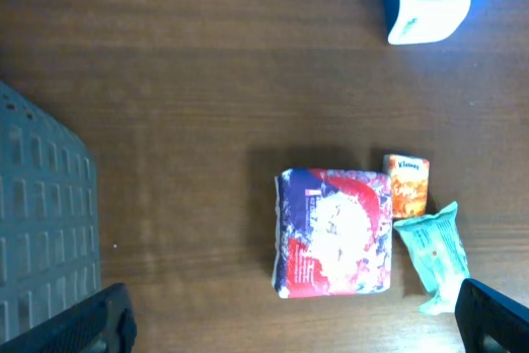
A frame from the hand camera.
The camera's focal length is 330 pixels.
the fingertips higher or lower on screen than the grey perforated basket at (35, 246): Lower
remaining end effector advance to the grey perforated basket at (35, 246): 120 millimeters
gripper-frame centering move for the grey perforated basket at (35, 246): Left by 189 millimeters, down by 73 millimeters
